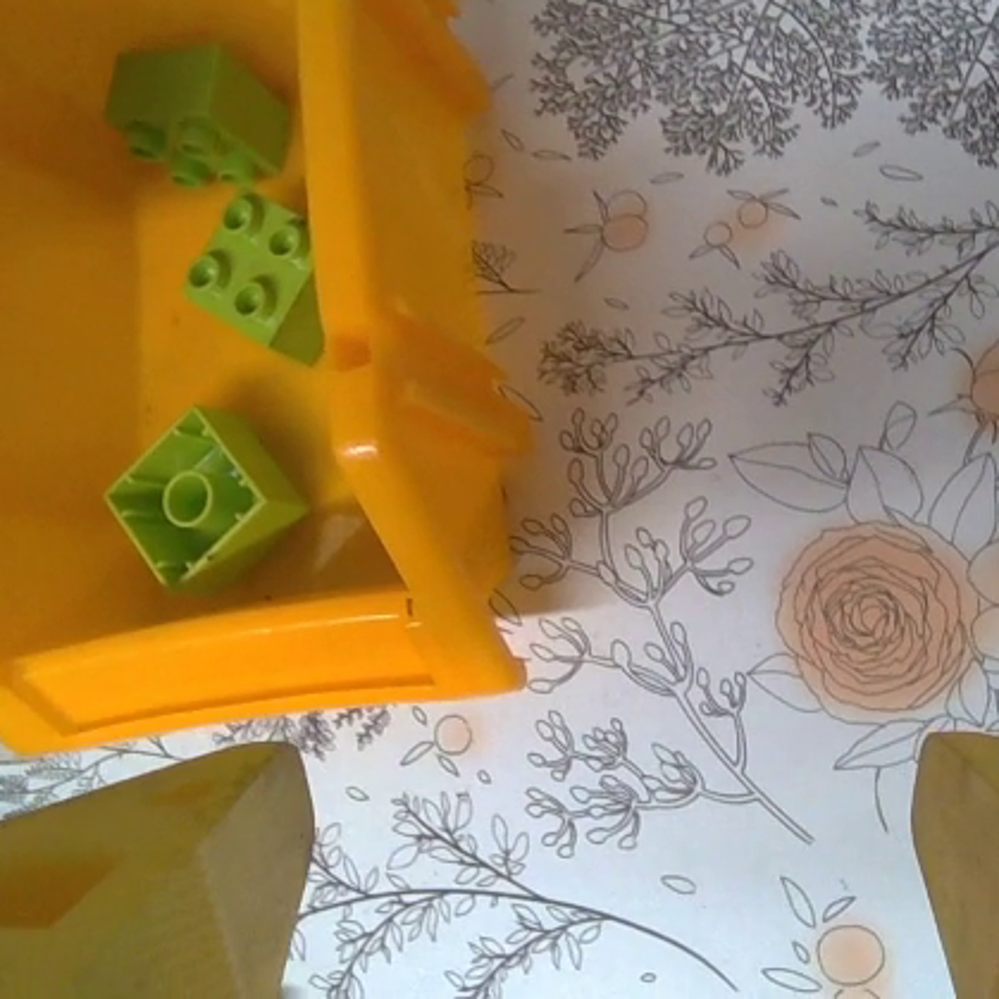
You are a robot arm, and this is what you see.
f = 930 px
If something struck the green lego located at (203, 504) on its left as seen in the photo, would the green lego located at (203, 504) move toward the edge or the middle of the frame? The middle
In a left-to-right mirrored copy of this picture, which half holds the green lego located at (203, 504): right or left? Right
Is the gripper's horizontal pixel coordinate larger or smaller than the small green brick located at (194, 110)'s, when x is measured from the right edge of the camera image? Smaller
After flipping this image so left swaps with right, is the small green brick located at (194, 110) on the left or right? Right
